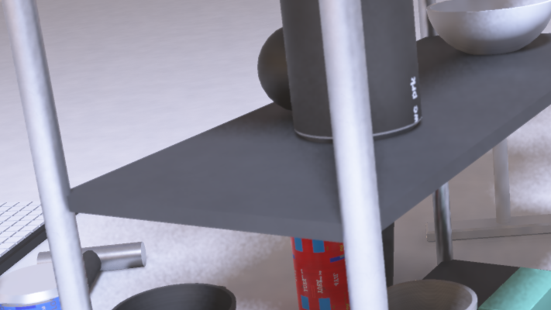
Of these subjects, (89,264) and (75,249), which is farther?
(89,264)

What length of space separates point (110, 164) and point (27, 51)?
0.992 m

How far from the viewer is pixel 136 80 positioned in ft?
7.075

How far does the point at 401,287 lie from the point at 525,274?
0.675 ft

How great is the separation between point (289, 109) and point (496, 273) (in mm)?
350

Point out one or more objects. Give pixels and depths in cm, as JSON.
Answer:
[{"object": "bowl", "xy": [492, 24], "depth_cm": 70.4}, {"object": "box", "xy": [521, 303], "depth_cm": 74.8}]

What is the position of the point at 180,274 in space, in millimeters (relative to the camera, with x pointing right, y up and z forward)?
(-97, -122, 979)

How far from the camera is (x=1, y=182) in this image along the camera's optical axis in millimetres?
1421

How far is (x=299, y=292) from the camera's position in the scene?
2.735ft

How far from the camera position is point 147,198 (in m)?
0.470

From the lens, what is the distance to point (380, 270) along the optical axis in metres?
0.395

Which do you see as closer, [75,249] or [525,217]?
[75,249]

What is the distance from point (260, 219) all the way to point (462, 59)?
1.166 feet

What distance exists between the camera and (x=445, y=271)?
34.84 inches

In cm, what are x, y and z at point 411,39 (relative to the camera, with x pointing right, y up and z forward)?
(7.4, 6.4, 52.5)

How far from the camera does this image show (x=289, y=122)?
593mm

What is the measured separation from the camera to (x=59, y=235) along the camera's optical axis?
1.612ft
